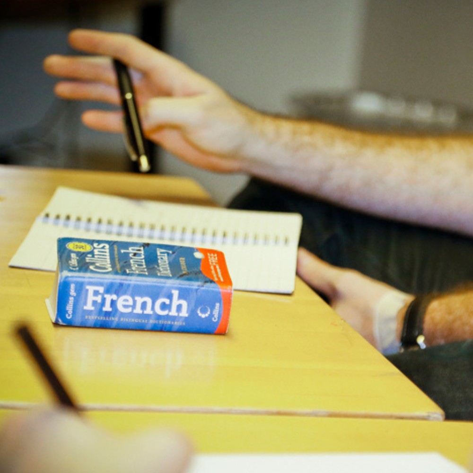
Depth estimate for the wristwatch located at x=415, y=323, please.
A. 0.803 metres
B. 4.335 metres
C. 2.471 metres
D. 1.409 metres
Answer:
A. 0.803 metres
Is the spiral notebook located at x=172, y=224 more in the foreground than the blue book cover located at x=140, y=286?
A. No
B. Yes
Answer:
A. No
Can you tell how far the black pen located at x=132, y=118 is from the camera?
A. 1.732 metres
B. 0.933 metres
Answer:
B. 0.933 metres
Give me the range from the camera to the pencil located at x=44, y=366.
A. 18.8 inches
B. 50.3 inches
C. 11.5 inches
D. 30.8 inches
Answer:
A. 18.8 inches
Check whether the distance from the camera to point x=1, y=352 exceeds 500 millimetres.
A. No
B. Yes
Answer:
B. Yes
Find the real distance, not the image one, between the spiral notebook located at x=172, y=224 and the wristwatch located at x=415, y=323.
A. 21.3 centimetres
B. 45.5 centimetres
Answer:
A. 21.3 centimetres
